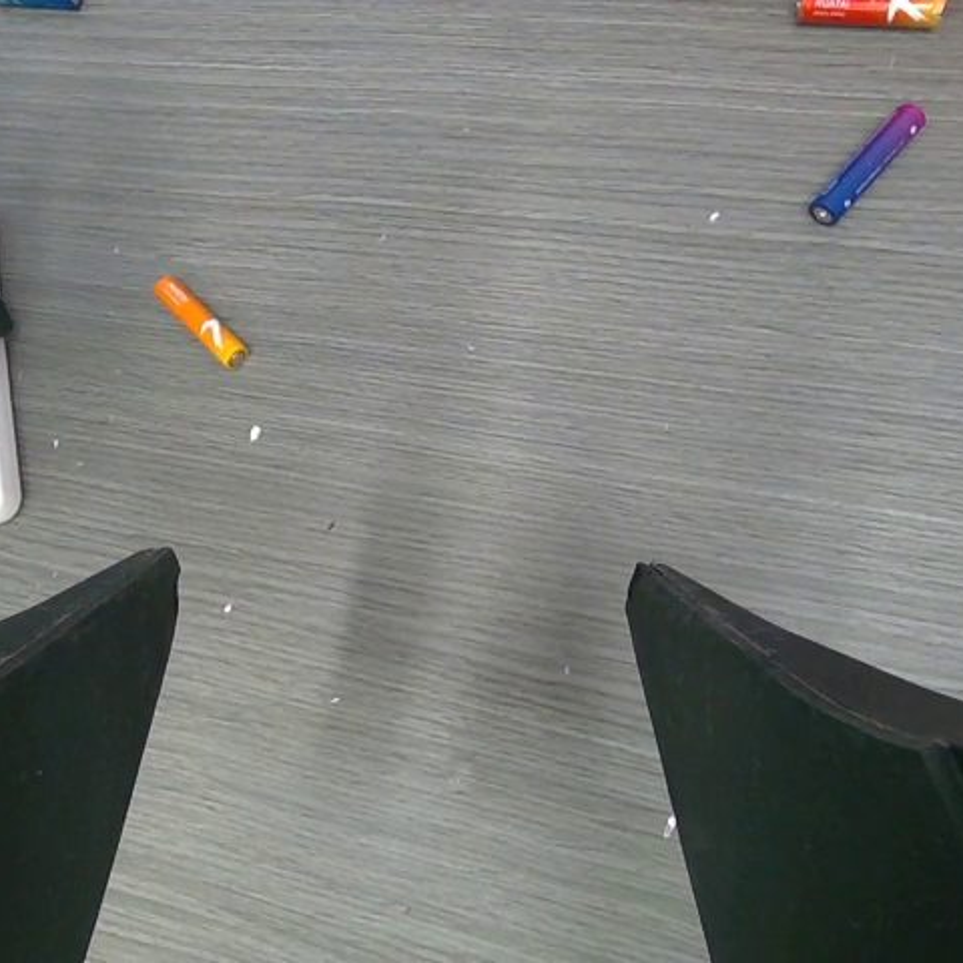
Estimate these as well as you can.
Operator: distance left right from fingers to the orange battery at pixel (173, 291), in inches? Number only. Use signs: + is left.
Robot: +3.4
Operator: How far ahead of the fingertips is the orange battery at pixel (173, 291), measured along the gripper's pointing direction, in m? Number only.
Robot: 0.153
